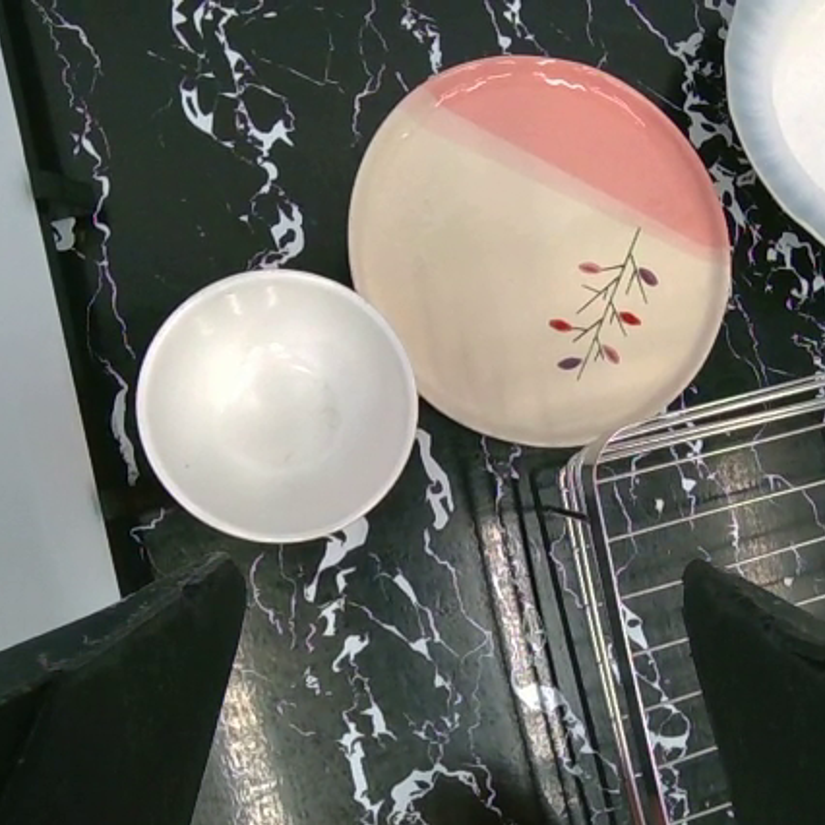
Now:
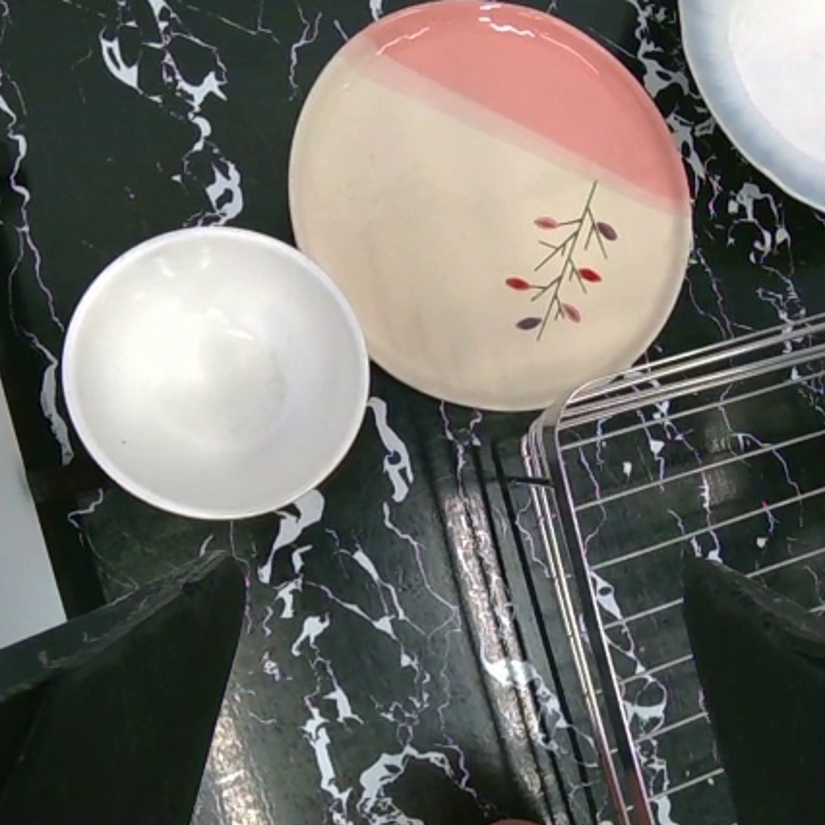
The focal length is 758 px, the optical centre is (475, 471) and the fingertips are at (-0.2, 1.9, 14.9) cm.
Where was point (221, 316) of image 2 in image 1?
[282, 351]
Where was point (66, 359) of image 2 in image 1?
[141, 388]
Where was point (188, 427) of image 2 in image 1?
[246, 453]
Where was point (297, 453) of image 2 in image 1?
[346, 481]
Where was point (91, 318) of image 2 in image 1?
[164, 351]
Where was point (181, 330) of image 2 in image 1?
[244, 363]
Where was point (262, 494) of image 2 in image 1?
[312, 519]
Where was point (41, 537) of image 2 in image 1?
[108, 551]
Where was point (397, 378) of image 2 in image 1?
[443, 412]
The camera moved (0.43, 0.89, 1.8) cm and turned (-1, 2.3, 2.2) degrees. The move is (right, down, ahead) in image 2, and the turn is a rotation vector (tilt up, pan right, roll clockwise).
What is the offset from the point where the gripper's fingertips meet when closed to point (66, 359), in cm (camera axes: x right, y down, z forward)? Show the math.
In image 1: (141, 388)
Lens distortion: small
With the camera's turn undone = (141, 388) rotated by (1, -2.3, -2.2) degrees = (100, 387)
Parallax in x = 100 - 66 = 34 px
Pixels from centre = 100 - 475 = -375 px
Depth = (focal length * move right - pixels from centre * move ahead) / parallax = (758 * 0.43 - (-375) * 1.8) / 34 = (325.94 - (-675)) / 34 = 1000.94 / 34 = 29.4 cm
Right of the camera = (x - centre x) * depth / focal length = (66 - 475) * 29.4 / 758 = -15.9 cm
Down from the camera = (y - centre y) * depth / focal length = (359 - 471) * 29.4 / 758 = -4.3 cm
Offset = (right, down, depth) - fingertips = (-15.9, -4.3, 29.4) - (-0.2, 1.9, 14.9) = (-15.7, -6.2, 14.5) cm
Would the fingertips close on that exact spot? no
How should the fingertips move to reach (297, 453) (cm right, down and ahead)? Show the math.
In image 1: (346, 481)
Lens distortion: small
With the camera's turn undone = (346, 481) rotated by (1, -2.3, -2.2) degrees = (315, 473)
Parallax in y = 473 - 453 = 20 px
Pixels from centre = 473 - 471 = 2 px
Depth = (focal length * move down - pixels from centre * move ahead) / parallax = (758 * 0.89 - 2 * 1.8) / 20 = (674.62 - 3.6) / 20 = 671.02 / 20 = 33.6 cm
Right of the camera = (x - centre x) * depth / focal length = (297 - 475) * 33.6 / 758 = -7.9 cm
Down from the camera = (y - centre y) * depth / focal length = (453 - 471) * 33.6 / 758 = -0.8 cm
Offset = (right, down, depth) - fingertips = (-7.9, -0.8, 33.6) - (-0.2, 1.9, 14.9) = (-7.7, -2.7, 18.7) cm
Would the fingertips close on that exact spot? no
